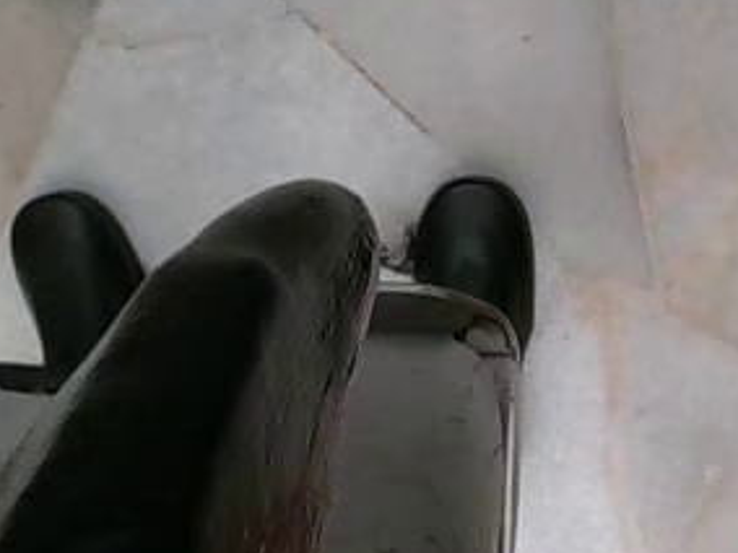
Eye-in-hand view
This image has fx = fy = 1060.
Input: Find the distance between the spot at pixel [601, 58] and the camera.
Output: From where the picture was taken, the spot at pixel [601, 58] is about 58.6 centimeters away.
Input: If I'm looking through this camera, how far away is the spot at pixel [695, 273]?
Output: The spot at pixel [695, 273] is at a depth of 60.3 centimeters.
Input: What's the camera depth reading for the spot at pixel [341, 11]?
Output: By my estimate, the spot at pixel [341, 11] is 60.0 centimeters from the camera.
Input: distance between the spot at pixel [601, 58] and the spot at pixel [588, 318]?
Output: The distance separating the spot at pixel [601, 58] and the spot at pixel [588, 318] is roughly 15.4 centimeters.
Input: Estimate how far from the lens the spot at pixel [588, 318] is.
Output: The spot at pixel [588, 318] is at a depth of 61.7 centimeters.
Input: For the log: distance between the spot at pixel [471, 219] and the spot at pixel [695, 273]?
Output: Between the spot at pixel [471, 219] and the spot at pixel [695, 273], the distance is 13.9 centimeters.
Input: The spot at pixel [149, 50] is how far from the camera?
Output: The spot at pixel [149, 50] is at a depth of 62.1 centimeters.
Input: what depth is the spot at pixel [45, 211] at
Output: The camera depth at the spot at pixel [45, 211] is 63.4 centimeters.
